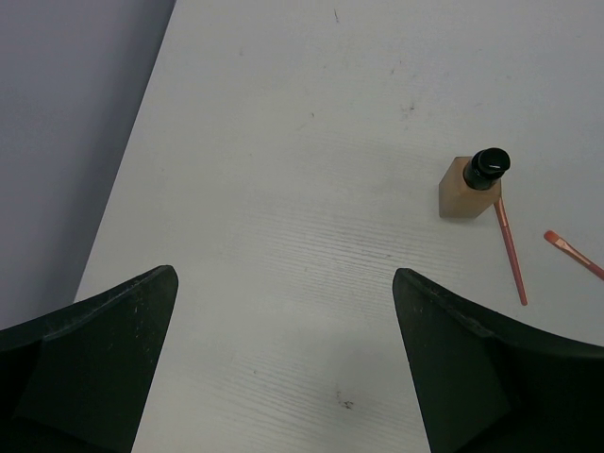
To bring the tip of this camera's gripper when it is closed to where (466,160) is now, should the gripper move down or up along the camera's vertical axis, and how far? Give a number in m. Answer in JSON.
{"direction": "up", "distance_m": 0.068}

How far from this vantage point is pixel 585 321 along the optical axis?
288 millimetres

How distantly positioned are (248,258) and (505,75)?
11.61 inches

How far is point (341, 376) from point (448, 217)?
0.543 feet

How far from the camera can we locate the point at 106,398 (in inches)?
3.81

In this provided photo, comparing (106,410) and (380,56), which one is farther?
(380,56)

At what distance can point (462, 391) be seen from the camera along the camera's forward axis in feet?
0.289

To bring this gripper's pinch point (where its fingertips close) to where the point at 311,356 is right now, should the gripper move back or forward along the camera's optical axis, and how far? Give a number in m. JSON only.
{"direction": "forward", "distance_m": 0.169}

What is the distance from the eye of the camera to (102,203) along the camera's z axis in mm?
405

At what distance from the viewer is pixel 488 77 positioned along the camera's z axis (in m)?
0.343

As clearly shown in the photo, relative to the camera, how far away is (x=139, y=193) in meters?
0.382

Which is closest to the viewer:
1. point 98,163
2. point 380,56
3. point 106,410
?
point 106,410

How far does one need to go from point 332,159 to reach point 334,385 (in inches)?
7.98

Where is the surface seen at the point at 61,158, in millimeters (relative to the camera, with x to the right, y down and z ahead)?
(-239, -75, 369)

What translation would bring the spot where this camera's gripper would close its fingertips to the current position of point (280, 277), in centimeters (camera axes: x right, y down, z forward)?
(-1.0, 2.4, 18.8)

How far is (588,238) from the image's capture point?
299 mm

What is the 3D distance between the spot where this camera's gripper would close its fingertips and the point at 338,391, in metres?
0.201

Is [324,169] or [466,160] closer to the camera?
[466,160]

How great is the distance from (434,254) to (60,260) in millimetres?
377

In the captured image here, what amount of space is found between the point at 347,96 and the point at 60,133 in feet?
0.943

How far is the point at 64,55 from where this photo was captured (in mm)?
351

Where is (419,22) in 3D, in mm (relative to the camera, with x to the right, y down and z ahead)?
(122, -212, 367)

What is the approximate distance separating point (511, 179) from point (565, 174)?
0.044 meters

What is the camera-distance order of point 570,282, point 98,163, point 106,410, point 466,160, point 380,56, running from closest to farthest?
point 106,410
point 466,160
point 570,282
point 380,56
point 98,163

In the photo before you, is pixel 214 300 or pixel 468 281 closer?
pixel 468 281

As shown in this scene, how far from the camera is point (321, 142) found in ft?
1.175

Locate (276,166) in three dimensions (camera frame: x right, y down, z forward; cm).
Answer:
(-2.2, -6.4, 36.1)
